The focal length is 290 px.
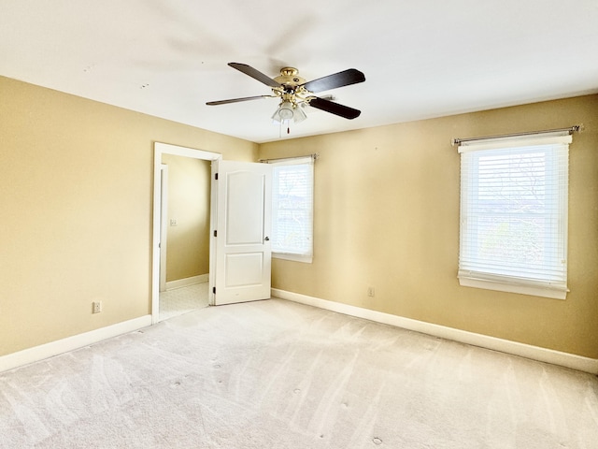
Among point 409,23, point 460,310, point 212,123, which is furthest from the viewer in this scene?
point 212,123

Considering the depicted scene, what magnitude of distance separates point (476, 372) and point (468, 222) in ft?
4.86

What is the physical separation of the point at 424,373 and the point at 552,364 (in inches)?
51.5

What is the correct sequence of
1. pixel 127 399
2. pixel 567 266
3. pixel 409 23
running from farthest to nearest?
pixel 567 266
pixel 127 399
pixel 409 23

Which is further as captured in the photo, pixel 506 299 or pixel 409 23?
pixel 506 299

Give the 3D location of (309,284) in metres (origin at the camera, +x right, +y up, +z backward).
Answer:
(0.16, -0.90, -4.40)

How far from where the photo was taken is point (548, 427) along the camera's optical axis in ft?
6.40

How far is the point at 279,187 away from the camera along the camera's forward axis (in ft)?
15.5

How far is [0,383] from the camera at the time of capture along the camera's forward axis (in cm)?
231

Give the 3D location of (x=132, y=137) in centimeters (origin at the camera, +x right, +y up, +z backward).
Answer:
(-189, 98, -333)

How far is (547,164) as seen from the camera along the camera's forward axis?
2.77 metres

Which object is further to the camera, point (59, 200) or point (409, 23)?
point (59, 200)

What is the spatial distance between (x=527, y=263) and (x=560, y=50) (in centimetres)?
185

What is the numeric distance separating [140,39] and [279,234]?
322 cm

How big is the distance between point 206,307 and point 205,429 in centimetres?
248

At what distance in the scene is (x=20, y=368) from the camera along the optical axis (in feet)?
8.33

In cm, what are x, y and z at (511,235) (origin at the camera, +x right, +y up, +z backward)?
(213, -11, -294)

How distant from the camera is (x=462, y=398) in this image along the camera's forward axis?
7.36 ft

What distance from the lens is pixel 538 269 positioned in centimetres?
281

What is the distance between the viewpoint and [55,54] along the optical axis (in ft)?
6.93

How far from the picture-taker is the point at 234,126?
3.94 m

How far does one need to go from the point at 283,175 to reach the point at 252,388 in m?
3.16

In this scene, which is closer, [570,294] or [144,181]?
[570,294]
